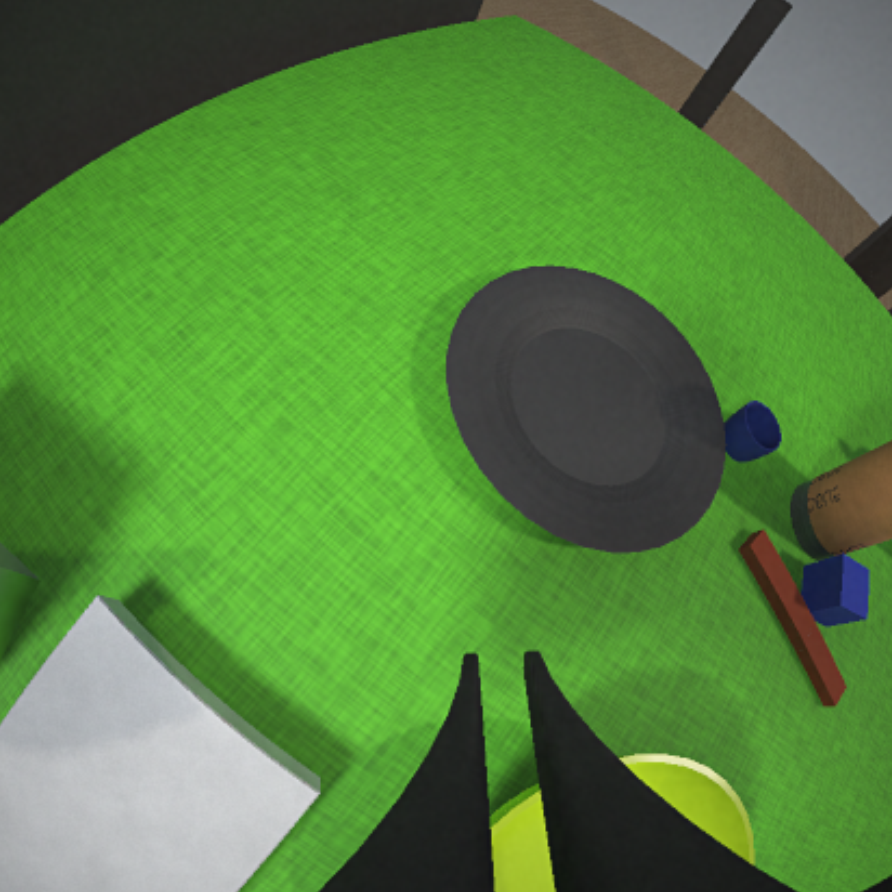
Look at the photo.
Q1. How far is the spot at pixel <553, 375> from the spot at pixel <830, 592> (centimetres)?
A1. 20.0

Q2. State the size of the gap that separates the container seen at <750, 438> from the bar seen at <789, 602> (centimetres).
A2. 4.1

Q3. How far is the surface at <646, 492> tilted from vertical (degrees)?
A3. 65

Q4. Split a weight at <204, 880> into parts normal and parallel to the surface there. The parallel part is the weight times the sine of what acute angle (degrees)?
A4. 0

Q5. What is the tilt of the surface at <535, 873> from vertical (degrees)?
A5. 90

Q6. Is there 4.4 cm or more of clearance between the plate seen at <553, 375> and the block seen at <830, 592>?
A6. yes

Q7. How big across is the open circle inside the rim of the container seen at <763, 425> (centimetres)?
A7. 2.8

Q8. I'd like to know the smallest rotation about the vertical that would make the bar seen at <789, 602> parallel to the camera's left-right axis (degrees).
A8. 57

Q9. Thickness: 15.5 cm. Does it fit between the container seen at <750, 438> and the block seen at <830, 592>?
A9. no

